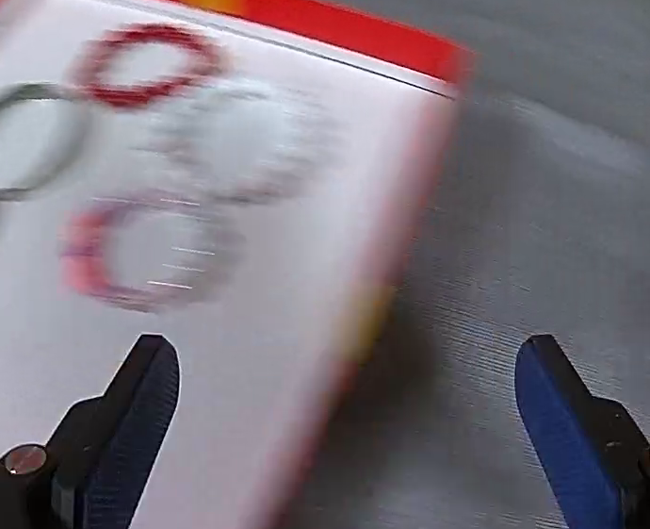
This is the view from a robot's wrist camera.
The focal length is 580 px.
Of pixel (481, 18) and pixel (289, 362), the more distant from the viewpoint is pixel (481, 18).
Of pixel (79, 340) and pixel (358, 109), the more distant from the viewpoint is pixel (358, 109).
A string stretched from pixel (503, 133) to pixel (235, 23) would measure 13.6cm.
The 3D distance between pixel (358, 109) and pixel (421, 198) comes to 4.8cm.
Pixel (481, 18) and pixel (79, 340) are 25.0cm apart.
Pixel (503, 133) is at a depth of 24.3cm.
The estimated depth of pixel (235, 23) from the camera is 25.7cm.
